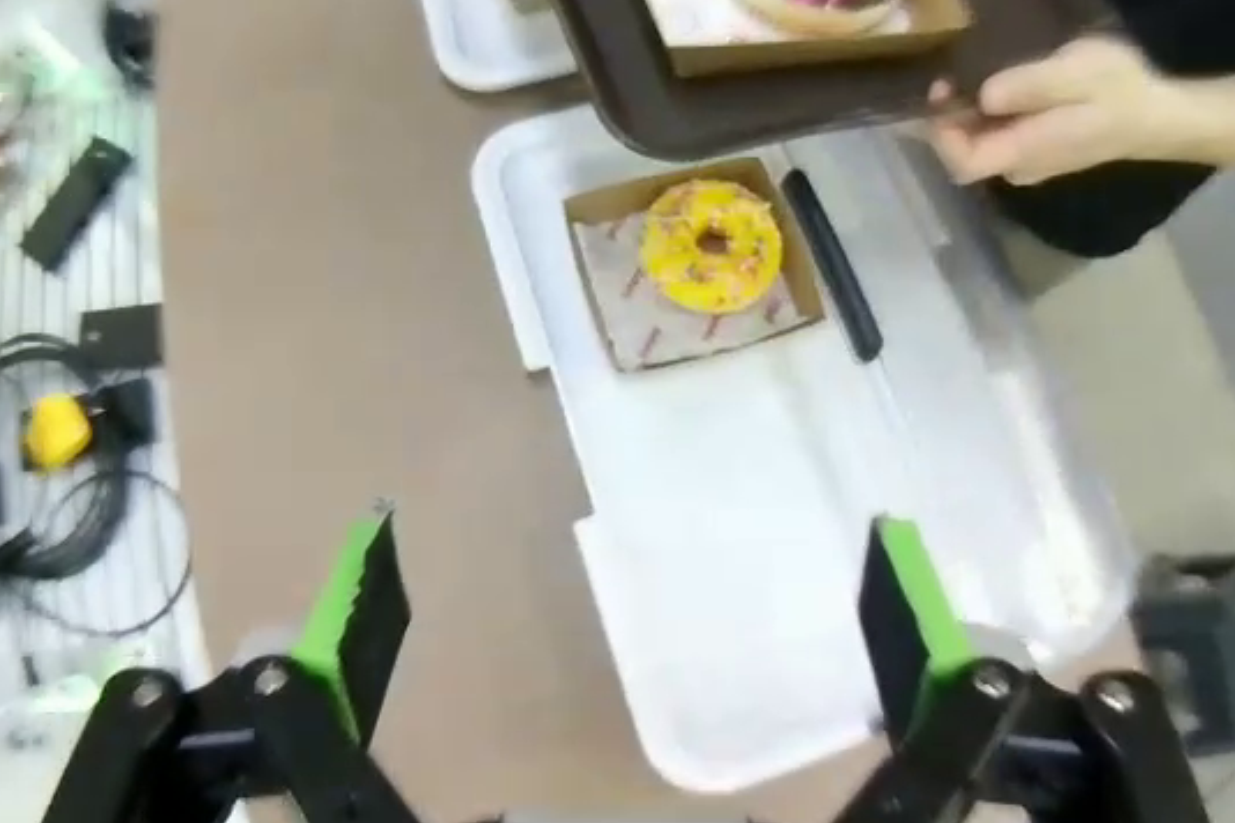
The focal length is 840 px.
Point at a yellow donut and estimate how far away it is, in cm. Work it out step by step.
Pixel: (713, 241)
Edges: (641, 247), (782, 247)
Span in pixels = 782 - 641 = 141 px
Actual span ≈ 9.3 cm
Distance from the camera = focal length · actual span / span in pixels = 840 · 9.3 / 141 = 55.4 cm
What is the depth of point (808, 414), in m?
0.528
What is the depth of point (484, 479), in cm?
51.6
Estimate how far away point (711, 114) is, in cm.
34.9
